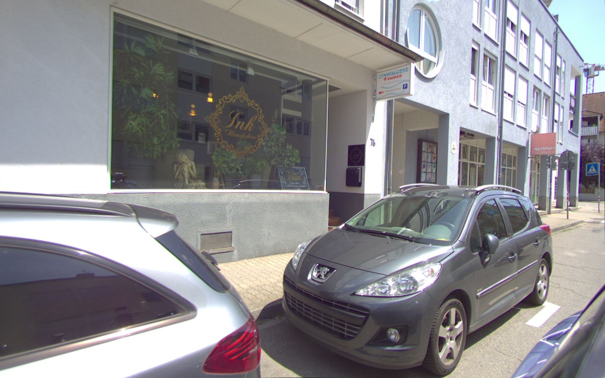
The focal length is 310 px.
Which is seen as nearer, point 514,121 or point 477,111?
point 477,111

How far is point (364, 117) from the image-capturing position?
292 inches

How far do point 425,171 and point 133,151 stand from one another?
10.7m

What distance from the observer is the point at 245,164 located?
5.84 metres

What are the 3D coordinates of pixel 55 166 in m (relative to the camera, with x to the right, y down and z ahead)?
(-2.91, -0.21, 3.76)

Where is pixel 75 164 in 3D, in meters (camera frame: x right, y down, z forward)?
(-2.76, -0.24, 3.87)

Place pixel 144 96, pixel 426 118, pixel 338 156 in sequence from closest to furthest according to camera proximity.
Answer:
1. pixel 144 96
2. pixel 338 156
3. pixel 426 118

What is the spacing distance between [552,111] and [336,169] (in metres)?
16.8

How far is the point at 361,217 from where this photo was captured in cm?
386

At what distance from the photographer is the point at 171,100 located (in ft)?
15.7

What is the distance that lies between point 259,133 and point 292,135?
2093 millimetres

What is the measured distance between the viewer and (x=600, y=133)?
45245mm

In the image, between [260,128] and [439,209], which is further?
[260,128]

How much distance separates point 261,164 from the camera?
599 cm

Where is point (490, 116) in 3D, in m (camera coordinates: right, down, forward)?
(7.40, -2.57, 12.07)

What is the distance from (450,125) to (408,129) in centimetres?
171

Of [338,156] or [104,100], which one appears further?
[338,156]

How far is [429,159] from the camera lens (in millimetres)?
12415

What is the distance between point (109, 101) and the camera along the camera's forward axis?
411 centimetres

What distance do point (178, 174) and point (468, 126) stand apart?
10.1 metres

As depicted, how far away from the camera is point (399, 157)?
1184cm

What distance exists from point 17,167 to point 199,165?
9.10 feet

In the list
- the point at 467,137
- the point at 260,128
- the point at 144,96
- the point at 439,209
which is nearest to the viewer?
the point at 144,96
